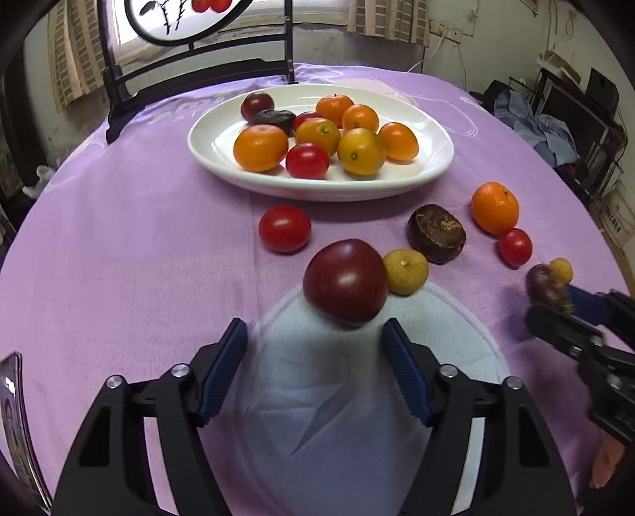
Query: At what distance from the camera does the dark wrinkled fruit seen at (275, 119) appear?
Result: 20.4 centimetres or so.
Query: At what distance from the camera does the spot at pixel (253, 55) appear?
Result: 70.8 centimetres or so.
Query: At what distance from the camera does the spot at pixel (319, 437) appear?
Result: 9.2 centimetres or so.
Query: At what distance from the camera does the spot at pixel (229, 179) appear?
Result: 14.8 centimetres or so.
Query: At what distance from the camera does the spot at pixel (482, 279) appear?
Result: 14.1 centimetres or so.
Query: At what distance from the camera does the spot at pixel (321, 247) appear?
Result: 15.2 centimetres or so.
